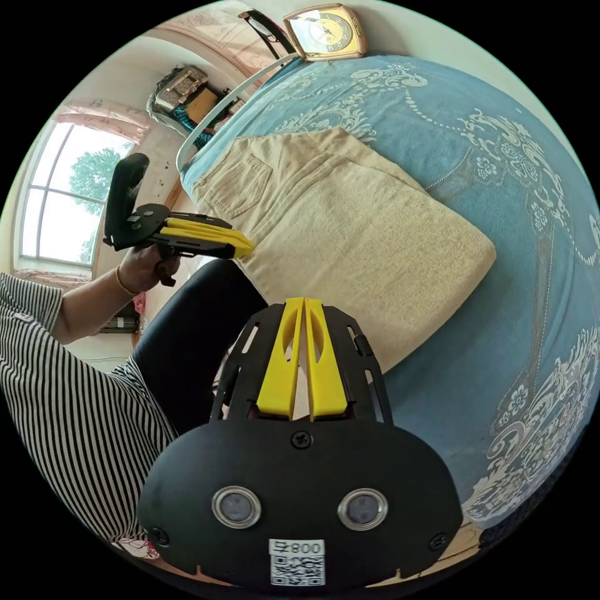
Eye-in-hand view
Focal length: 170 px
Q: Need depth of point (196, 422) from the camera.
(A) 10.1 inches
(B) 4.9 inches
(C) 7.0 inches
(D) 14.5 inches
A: A
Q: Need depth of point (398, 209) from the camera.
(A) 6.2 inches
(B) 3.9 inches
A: A
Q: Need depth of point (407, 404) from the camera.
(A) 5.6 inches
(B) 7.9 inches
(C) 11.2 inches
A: A
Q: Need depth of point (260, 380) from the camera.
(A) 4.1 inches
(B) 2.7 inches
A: B
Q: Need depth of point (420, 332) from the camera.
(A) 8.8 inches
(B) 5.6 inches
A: B
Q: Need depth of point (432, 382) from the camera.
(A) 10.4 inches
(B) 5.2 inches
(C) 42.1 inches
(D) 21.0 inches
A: B
